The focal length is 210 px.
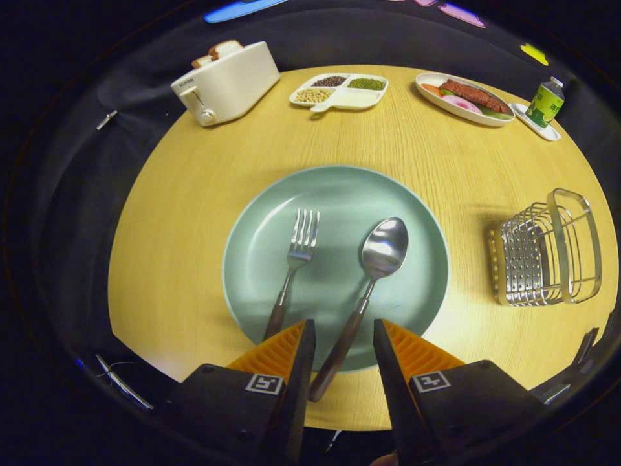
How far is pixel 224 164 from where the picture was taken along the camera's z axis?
0.298 meters

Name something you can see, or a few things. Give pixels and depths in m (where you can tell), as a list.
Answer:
- pale green plate (262, 259): 0.211 m
- white toaster (226, 84)
- spoon (382, 249): 0.186 m
- fork (299, 249): 0.206 m
- green can (544, 104)
- wire cutlery holder (546, 249)

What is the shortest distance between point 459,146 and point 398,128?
9.2 cm

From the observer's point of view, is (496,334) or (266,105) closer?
(496,334)

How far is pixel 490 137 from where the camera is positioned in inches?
8.30

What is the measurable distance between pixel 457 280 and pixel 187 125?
0.668 m

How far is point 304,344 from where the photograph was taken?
0.110 meters

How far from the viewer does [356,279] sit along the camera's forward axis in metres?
0.185

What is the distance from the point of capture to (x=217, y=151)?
1.043 feet

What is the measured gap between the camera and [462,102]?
0.756ft

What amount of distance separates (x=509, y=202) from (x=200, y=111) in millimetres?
533

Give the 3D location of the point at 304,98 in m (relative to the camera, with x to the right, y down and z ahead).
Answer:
(-0.023, -0.271, 0.302)

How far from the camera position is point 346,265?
192 millimetres

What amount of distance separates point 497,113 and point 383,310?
16.43 inches

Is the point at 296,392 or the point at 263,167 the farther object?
the point at 263,167

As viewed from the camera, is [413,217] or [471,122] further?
[471,122]

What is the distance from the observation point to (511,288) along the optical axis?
11.8cm

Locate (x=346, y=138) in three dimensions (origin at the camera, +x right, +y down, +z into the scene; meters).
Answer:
(0.044, -0.148, 0.260)
